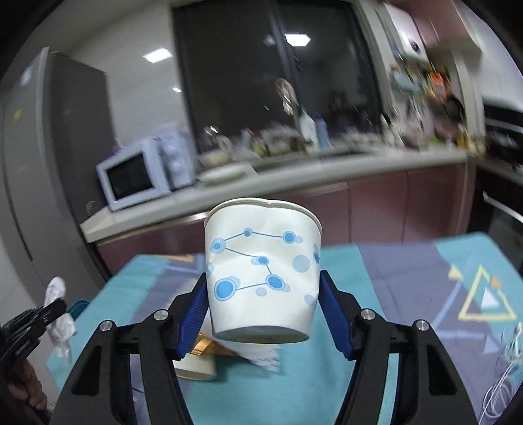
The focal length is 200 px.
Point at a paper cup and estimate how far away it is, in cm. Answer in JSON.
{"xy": [263, 275], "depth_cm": 9.4}
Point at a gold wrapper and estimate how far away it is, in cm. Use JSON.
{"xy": [201, 343], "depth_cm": 18.8}
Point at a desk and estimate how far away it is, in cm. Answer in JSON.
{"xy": [409, 271], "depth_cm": 26.2}
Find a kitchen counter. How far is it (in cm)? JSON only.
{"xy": [294, 183], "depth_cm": 65.1}
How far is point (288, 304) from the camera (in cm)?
8.8
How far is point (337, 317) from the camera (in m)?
0.08
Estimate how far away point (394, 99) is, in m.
1.04
